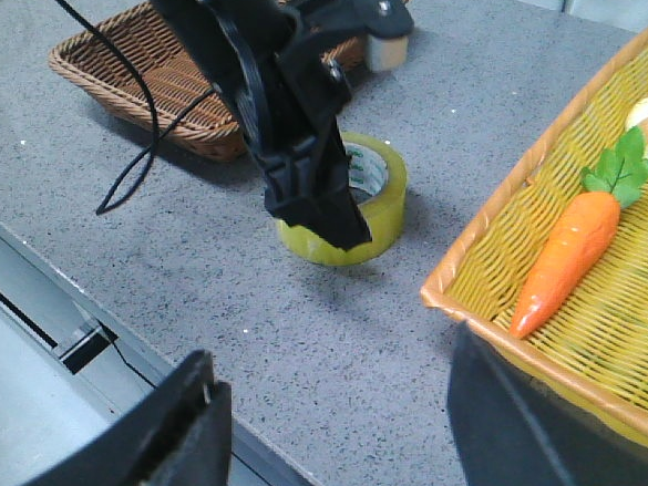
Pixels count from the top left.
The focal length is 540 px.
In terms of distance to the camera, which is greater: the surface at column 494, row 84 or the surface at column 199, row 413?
surface at column 494, row 84

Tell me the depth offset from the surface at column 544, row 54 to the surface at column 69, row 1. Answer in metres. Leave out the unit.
0.144

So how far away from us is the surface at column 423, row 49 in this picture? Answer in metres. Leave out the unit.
0.644

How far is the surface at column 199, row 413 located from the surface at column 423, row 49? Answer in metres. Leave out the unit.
0.621

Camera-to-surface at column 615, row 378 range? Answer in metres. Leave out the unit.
0.351

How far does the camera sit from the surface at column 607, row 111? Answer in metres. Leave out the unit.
0.464

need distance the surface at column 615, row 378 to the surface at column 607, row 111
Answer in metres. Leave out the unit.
0.234

